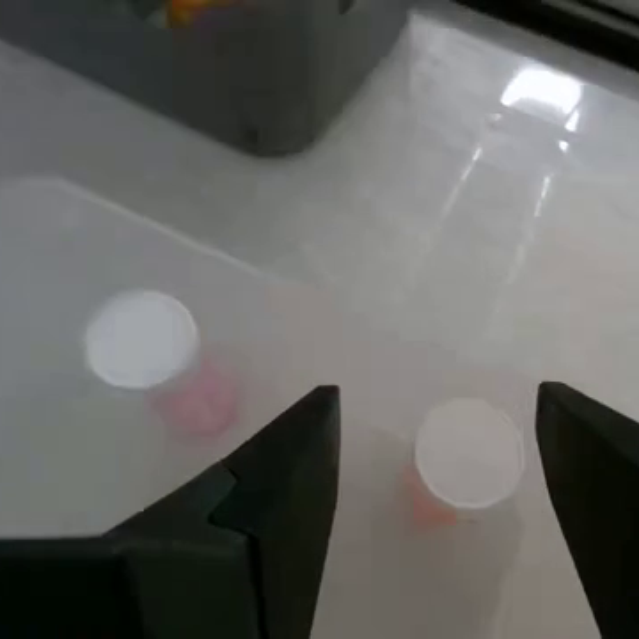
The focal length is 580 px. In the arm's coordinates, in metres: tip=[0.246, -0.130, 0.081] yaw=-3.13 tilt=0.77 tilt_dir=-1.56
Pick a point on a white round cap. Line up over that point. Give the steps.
White round cap: pixel (141, 338)
Where the gripper would land: (439, 449)
Offset right in the picture ≈ -0.076 m
Offset up in the picture ≈ 0.027 m
Picture right, in the arm's axes = (cos(yaw), sin(yaw)) = (cos(-3.13), sin(-3.13)) = (-1.000, -0.012)
Picture up, in the arm's axes = (-sin(yaw), cos(yaw)) = (0.012, -1.000)
Move = offset right · picture right + offset up · picture up = -0.076 · (-1.000, -0.012) + 0.027 · (0.012, -1.000) = (0.076, -0.026) m
Goal = tip + move = (0.246, -0.130) + (0.076, -0.026) = (0.322, -0.156) m
Distance to move = √(0.076² + (-0.026)²) = 0.080 m
Lined up to begin with (within 0.02 m)? 0.080 ≥ 0.02, so no
